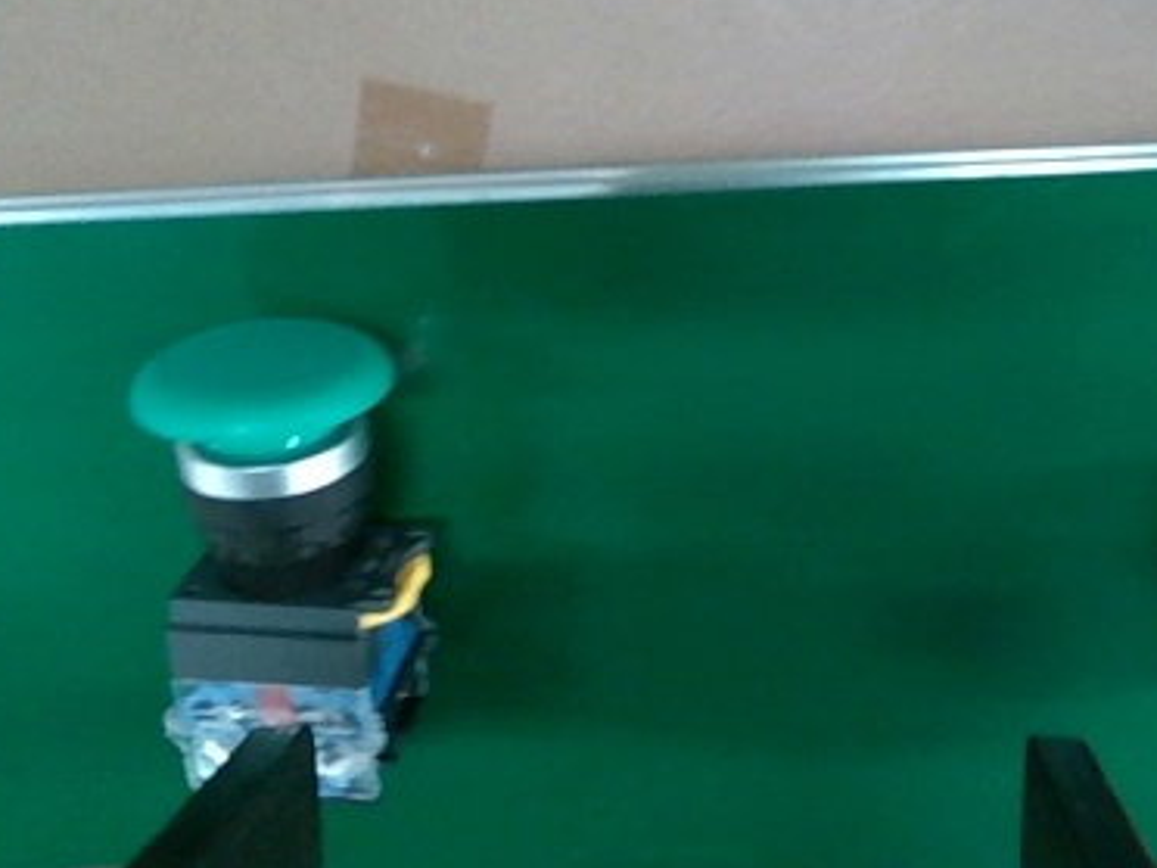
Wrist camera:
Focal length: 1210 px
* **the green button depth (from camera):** 18.7 cm
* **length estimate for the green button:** 3.9 cm
